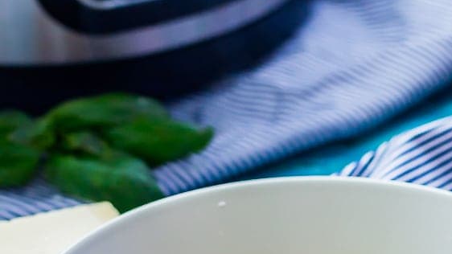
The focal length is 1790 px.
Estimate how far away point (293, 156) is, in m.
1.027
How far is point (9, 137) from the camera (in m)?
0.966
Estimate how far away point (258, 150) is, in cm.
100.2
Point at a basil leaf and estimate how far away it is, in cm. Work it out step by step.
Location: (104, 112)
Edges: (47, 117), (164, 106)
Size in the image = √((164 - 47)² + (117 - 106)²) = 118 px
Physical size ≈ 6.4 cm
Depth = focal length × physical size / size in the image = 1790 × 6.4 / 118 = 97.1 cm
